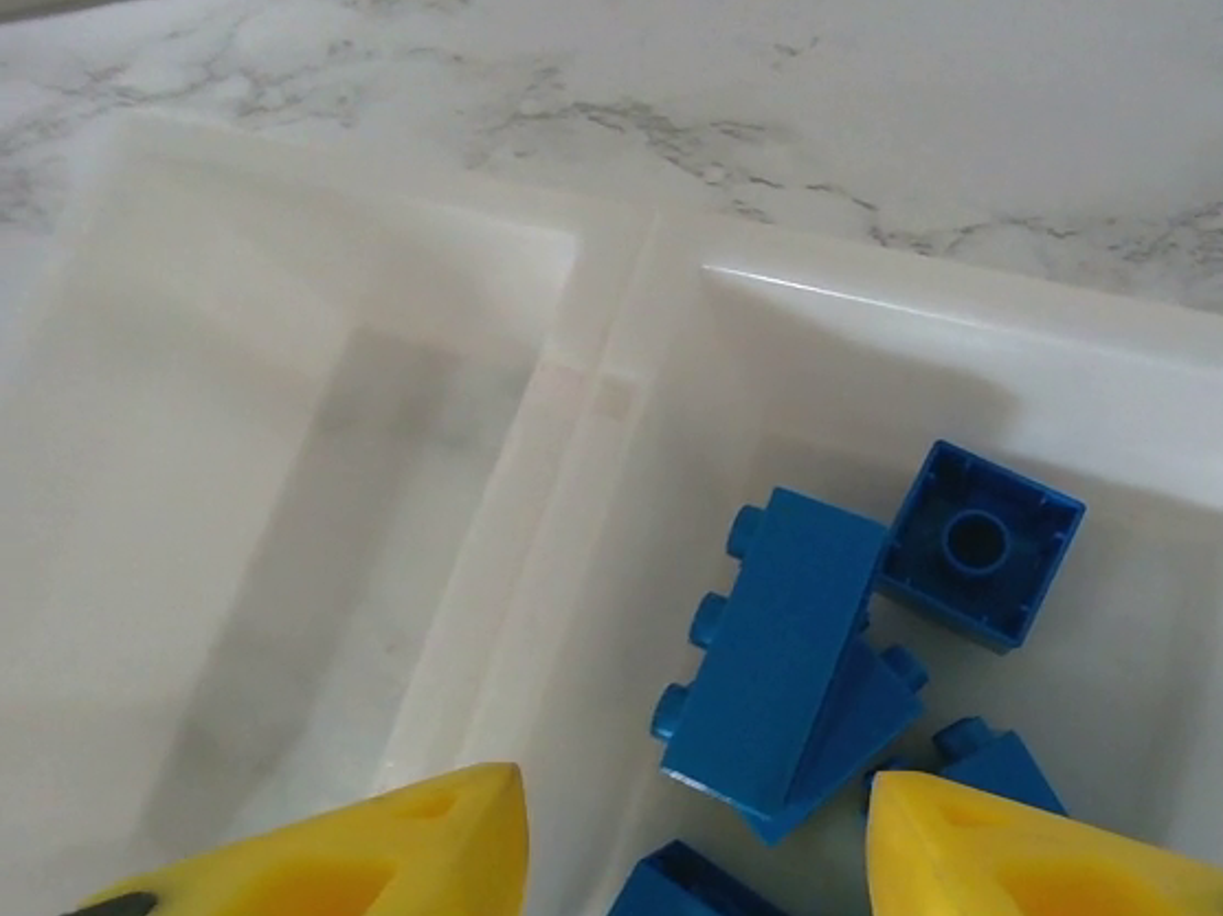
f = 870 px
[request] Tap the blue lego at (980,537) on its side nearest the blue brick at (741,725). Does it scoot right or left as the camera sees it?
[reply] Right.
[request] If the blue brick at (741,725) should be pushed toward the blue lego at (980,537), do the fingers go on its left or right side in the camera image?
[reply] Left.
